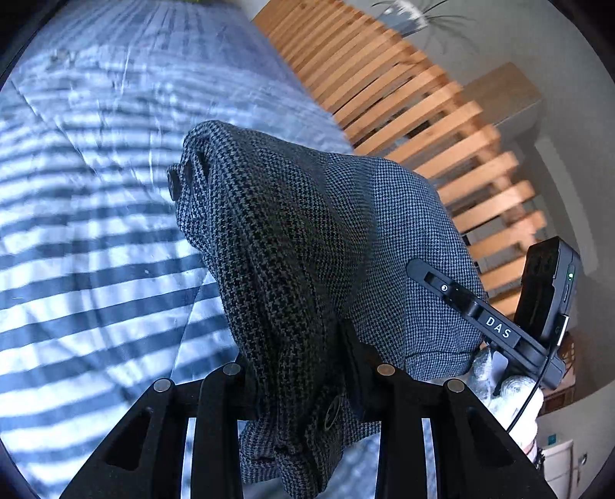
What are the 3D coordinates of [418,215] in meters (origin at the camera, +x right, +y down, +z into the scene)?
(0.085, -0.034, 0.165)

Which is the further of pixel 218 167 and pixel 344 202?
pixel 344 202

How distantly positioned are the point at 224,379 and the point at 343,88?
0.59 metres

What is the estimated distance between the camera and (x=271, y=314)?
0.258 feet

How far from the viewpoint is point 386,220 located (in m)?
0.17

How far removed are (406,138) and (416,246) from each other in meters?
0.34

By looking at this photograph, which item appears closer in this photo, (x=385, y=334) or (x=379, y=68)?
(x=385, y=334)

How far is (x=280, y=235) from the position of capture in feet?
0.28

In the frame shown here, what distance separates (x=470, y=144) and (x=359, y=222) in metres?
0.33

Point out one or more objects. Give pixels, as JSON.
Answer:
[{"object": "blue-and-white striped bedspread", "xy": [96, 268]}, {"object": "potted plant", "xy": [407, 19]}]

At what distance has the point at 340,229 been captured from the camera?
4.92 inches

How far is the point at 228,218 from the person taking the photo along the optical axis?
0.272 ft

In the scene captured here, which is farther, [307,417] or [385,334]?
[385,334]

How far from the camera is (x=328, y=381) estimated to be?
0.09 m

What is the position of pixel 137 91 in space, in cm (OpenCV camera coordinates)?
(-17.6, -17.6, 15.1)

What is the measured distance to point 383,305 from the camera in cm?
14.6

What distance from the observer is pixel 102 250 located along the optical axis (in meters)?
0.10

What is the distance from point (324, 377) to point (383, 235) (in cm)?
11.1
